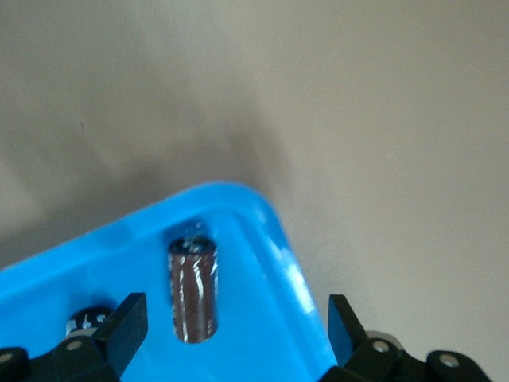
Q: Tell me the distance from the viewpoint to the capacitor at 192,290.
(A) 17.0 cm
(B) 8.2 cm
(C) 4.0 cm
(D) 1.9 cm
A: (A) 17.0 cm
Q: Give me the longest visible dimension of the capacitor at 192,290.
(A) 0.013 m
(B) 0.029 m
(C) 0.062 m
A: (C) 0.062 m
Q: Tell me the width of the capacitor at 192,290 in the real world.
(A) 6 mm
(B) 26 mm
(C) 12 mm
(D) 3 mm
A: (B) 26 mm
